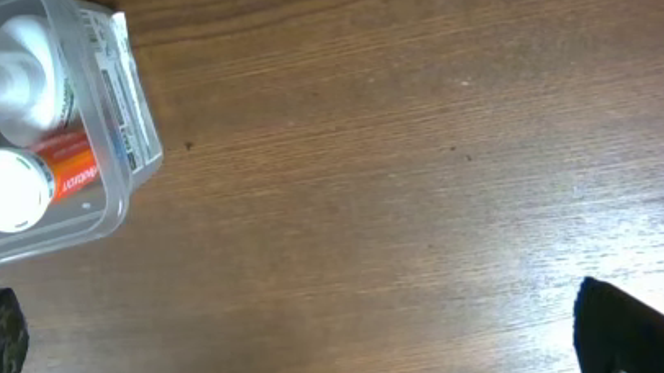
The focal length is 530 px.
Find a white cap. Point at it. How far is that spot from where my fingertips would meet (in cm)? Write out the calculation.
Where the fingertips would meet: at (277, 319), depth ≈ 9.5 cm
White cap: at (8, 180), depth ≈ 20.9 cm
Ahead = object depth - fingertip depth = 20.9 - 9.5 = 11.4 cm
Right of the fingertips ≈ -10.6 cm
Down from the fingertips ≈ -1.3 cm
Distance = √(ahead² + right² + down²) = √(11.4² + (-10.6)² + (-1.3)²) = 15.6 cm
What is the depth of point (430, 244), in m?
0.336
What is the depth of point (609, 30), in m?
0.307
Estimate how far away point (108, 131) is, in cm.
25.8
